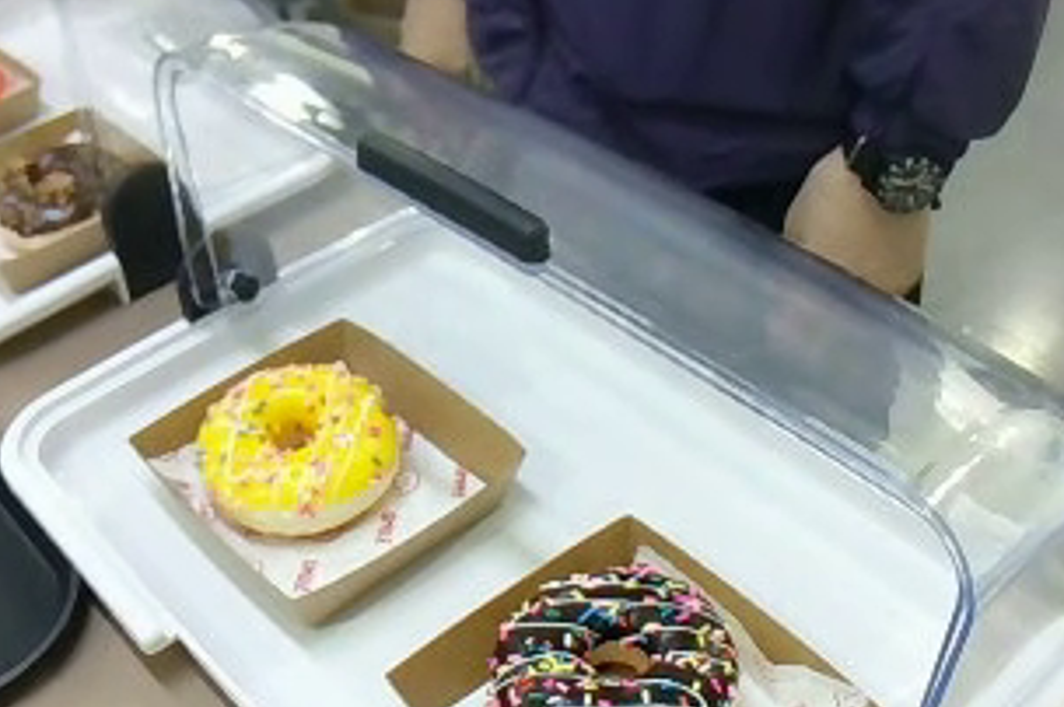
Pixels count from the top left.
Camera distance of the shallow brown cardboard holder @ column 446, row 418?
A. 590 mm B. 273 mm
A. 590 mm
How far back from the lens is the yellow donut?
A. 361 mm B. 565 mm
B. 565 mm
how wide would u say the yellow donut is
A. 282 mm B. 89 mm C. 158 mm
B. 89 mm
How much distance lies between the shallow brown cardboard holder @ column 446, row 418 and the yellow donut @ column 299, row 449, point to point?
A. 37 mm B. 19 mm C. 72 mm
C. 72 mm
